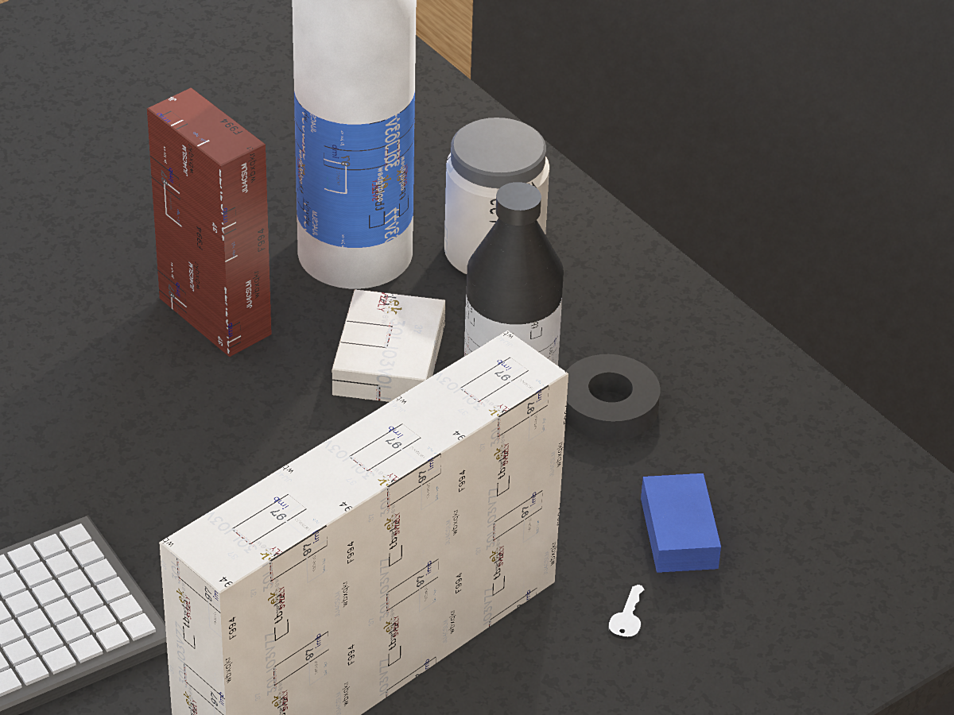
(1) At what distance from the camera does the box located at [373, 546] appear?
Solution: 1.7 m
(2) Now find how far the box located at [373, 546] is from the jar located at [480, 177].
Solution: 0.4 m
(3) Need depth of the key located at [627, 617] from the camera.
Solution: 1.8 m
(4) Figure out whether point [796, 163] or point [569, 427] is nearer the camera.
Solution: point [569, 427]
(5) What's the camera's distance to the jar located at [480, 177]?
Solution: 2.0 m
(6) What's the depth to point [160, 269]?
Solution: 2.0 m
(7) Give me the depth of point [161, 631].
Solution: 1.8 m
